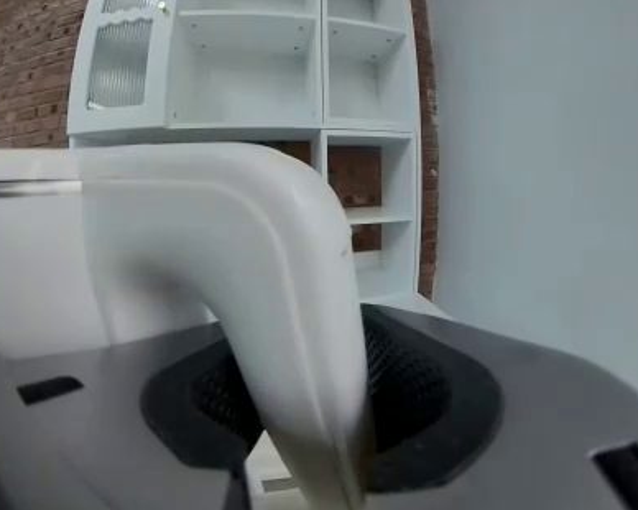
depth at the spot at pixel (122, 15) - 370 mm
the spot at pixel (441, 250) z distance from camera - 1155 mm
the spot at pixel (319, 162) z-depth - 672 mm
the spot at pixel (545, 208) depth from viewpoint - 602 mm
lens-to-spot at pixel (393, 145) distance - 775 mm
